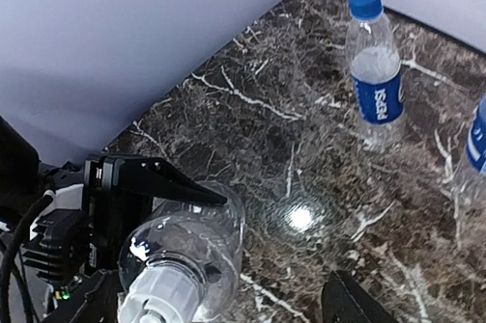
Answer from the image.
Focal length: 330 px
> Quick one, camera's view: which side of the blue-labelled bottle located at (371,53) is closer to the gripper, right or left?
Left
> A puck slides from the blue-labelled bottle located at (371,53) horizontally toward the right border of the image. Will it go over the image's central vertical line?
No
